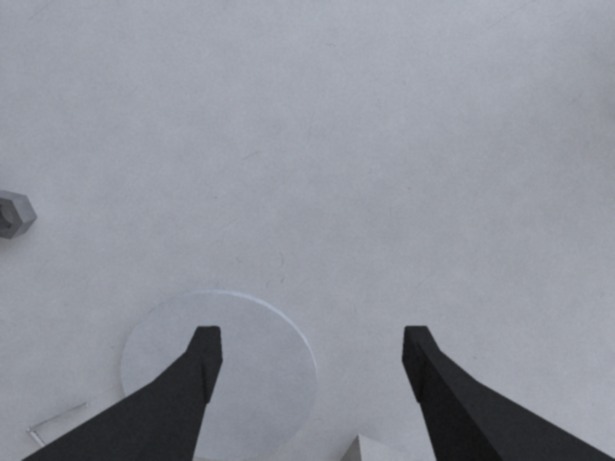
Out of the nut at 19,213 and the coaster at 250,376, closest to the camera is the nut.
The range from the camera to the point at 46,96 is 0.179 meters.
Comparing how far the point at 538,308 and the point at 509,80 are from the camera, the nearer is the point at 509,80.
